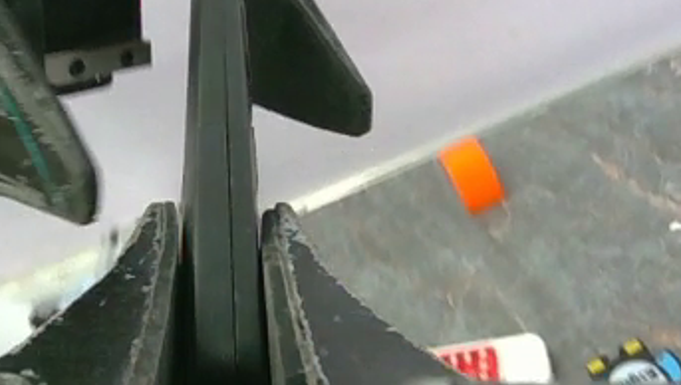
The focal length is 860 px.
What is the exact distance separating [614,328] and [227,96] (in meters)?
0.479

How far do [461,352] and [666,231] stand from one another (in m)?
0.168

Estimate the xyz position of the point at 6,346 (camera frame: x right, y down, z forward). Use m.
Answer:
(-0.210, 0.097, 0.527)

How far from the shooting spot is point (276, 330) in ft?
0.312

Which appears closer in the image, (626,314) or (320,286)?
(320,286)

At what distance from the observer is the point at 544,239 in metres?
0.661

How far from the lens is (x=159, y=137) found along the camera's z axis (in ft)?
2.708

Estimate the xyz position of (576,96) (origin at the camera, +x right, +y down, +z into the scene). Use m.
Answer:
(0.202, -0.085, 0.769)

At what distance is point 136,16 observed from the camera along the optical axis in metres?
0.281

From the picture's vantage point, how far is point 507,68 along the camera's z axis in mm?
840

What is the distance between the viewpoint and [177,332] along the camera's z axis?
10.3cm

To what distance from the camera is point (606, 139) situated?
2.353ft

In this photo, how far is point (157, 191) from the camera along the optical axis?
863 mm

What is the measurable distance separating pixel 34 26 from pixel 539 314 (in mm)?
452

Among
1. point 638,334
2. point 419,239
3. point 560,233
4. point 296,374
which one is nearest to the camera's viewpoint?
point 296,374

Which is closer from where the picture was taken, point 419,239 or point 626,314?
point 626,314

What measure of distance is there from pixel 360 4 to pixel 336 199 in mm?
178

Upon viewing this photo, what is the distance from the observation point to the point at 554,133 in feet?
2.446

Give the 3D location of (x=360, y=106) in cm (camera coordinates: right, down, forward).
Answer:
(0.5, -2.5, 24.5)

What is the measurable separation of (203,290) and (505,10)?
0.732 metres

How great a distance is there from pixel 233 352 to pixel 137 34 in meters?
0.198

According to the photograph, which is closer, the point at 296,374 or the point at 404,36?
the point at 296,374

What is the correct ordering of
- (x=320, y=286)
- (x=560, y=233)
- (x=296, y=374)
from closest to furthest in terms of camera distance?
(x=296, y=374) < (x=320, y=286) < (x=560, y=233)
